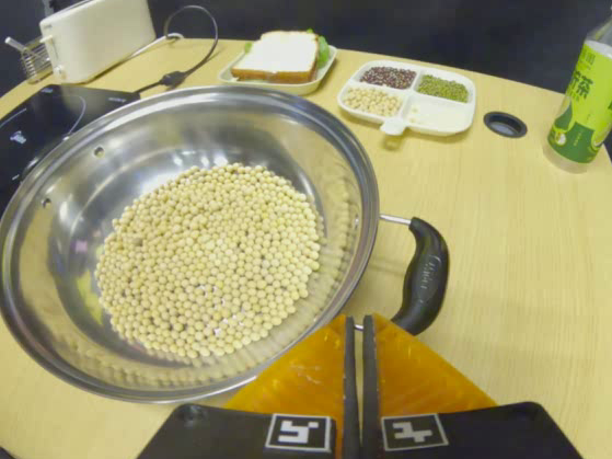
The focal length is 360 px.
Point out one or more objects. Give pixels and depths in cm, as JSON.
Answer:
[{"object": "white toaster", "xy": [97, 32], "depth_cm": 46.6}, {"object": "steel pot", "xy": [88, 198], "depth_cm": 26.0}, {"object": "green bottle", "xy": [597, 87], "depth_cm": 20.6}, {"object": "plate", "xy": [314, 83], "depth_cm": 40.6}]

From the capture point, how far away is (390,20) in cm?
52.1

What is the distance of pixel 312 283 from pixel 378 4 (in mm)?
576

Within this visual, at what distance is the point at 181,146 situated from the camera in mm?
294

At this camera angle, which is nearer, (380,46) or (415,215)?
(415,215)

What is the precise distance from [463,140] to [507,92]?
0.549 feet

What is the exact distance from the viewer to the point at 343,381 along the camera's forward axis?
101mm

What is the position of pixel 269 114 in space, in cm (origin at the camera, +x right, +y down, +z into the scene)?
(-3.1, -10.5, 27.2)

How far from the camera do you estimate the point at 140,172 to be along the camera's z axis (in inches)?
11.23

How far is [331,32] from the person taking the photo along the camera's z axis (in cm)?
58.1

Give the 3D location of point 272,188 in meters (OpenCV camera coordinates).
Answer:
(-0.027, -0.035, 0.275)

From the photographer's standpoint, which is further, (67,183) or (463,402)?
(67,183)

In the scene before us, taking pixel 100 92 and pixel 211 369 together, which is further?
pixel 100 92

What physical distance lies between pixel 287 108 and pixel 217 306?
175 millimetres

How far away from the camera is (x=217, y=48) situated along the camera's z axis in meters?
0.553

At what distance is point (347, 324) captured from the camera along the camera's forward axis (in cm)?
13.9

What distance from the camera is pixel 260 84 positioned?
1.303 feet

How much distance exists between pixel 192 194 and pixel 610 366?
35.9 centimetres
